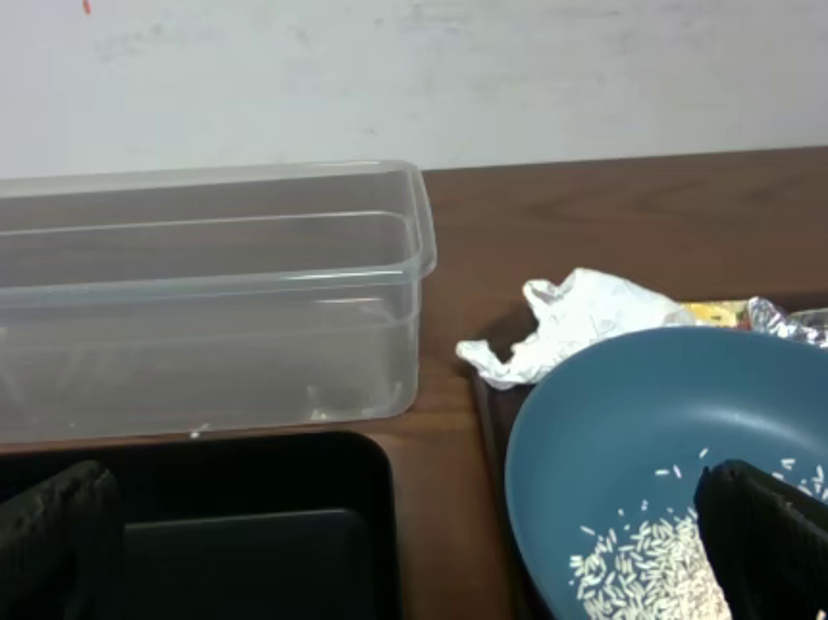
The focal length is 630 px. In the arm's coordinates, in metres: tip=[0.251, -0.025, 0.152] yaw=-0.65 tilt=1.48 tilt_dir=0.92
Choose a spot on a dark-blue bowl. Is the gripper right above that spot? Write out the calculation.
Dark-blue bowl: at (669, 391)
Spot straight below the gripper: below the picture
Error right in the picture ~ 0.129 m
Error up in the picture ~ 0.171 m
Picture right, in the arm's axes = (cos(yaw), sin(yaw)) = (cos(-0.65), sin(-0.65)) = (0.796, -0.605)
Picture up, in the arm's axes = (-sin(yaw), cos(yaw)) = (0.605, 0.796)
Move = error right * picture right + error up * picture up = 0.129 * (0.796, -0.605) + 0.171 * (0.605, 0.796) = (0.206, 0.058) m
Goal = tip + move = (0.251, -0.025) + (0.206, 0.058) = (0.457, 0.033) m
Distance to move = sqrt(0.206**2 + 0.058**2) = 0.214 m
Lined up (within 0.02 m)? 0.214 >= 0.02, so no
